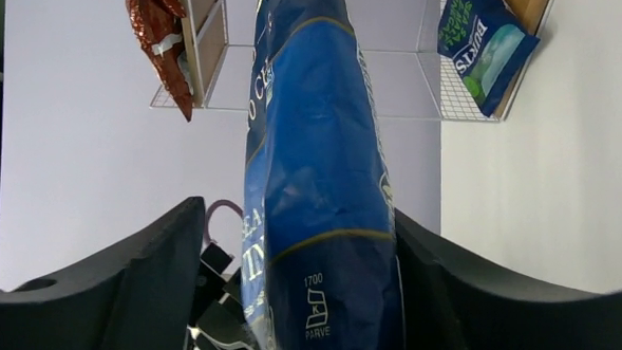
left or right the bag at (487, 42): Right
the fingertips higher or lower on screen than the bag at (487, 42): Lower
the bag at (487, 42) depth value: 19.3 in
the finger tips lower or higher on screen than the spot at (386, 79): Lower
